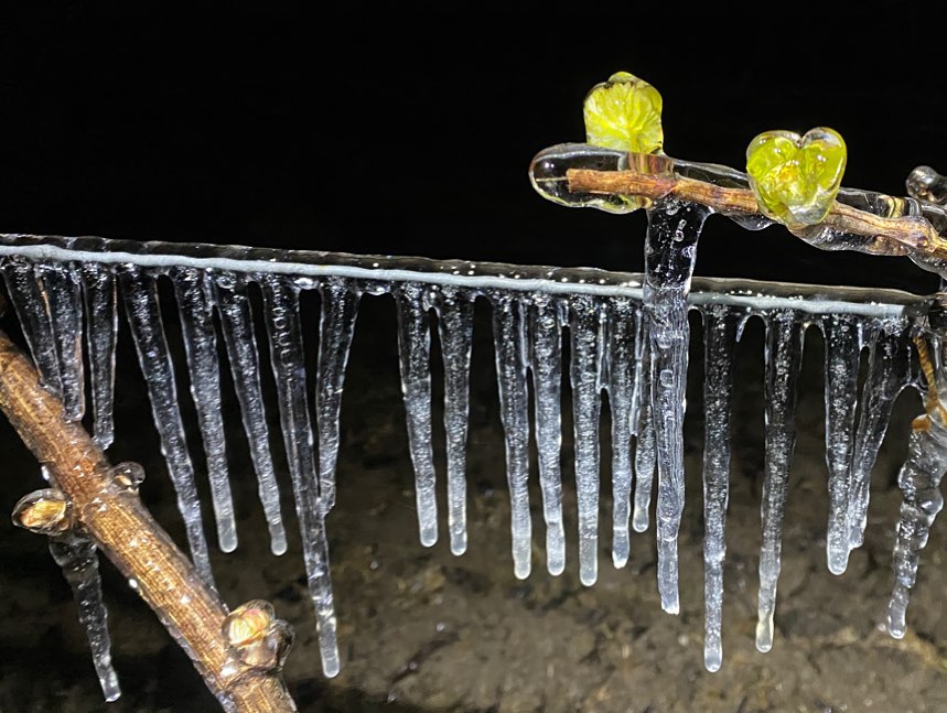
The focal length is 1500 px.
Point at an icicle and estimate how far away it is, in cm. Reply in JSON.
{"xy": [670, 365], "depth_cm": 27.9}
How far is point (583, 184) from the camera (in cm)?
23.8
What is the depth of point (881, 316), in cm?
28.3
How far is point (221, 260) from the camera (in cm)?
30.4
